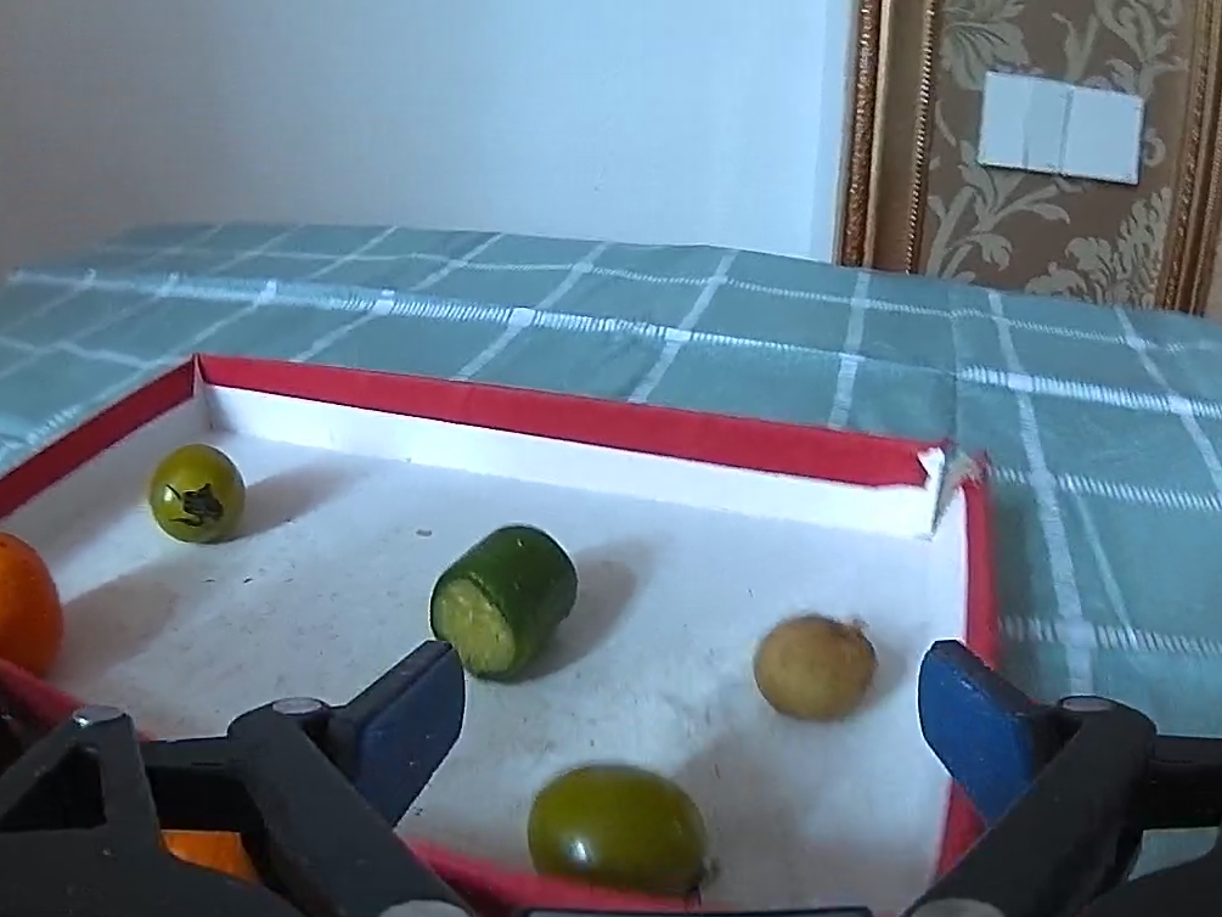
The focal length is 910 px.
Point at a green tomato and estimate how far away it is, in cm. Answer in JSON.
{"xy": [618, 828], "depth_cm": 16.4}
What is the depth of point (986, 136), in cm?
76.8
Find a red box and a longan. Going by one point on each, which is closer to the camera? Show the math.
Red box: at (581, 421), depth ≈ 31.7 cm
Longan: at (815, 664), depth ≈ 21.5 cm
Depths: 21.5 < 31.7
Closer: longan
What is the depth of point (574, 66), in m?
0.808
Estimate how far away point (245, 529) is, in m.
0.287
